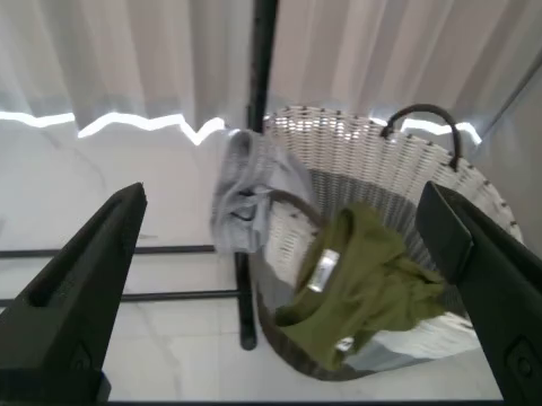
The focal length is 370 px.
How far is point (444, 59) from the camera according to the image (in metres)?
1.319

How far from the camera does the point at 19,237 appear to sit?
95.8cm

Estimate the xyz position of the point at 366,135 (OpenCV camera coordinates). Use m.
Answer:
(0.190, -0.134, 0.729)

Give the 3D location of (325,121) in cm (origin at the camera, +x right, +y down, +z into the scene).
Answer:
(11.3, -16.9, 75.2)

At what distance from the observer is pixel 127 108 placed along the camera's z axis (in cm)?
133.3

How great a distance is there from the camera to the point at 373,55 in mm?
1262

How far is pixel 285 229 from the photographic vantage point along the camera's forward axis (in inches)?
21.40

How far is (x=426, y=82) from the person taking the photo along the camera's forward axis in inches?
54.61

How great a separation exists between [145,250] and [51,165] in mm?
487

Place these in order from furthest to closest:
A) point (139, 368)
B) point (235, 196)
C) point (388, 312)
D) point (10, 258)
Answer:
point (10, 258) → point (139, 368) → point (235, 196) → point (388, 312)

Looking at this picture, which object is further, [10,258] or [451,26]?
[451,26]

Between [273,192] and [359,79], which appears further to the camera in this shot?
[359,79]

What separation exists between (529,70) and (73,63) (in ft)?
5.181

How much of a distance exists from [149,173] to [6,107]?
63.7cm

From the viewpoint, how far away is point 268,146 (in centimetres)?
49.3

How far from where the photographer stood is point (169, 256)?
98.1 cm

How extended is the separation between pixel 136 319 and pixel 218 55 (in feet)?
2.832

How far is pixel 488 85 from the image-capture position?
1423mm

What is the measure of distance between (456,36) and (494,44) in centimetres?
15.6

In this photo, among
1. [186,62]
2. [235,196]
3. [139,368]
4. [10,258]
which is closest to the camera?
[235,196]

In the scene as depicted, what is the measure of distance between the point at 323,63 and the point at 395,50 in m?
0.254

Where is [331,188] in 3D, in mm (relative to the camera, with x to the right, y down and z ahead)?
(140, -33, 848)

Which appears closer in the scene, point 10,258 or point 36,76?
point 10,258
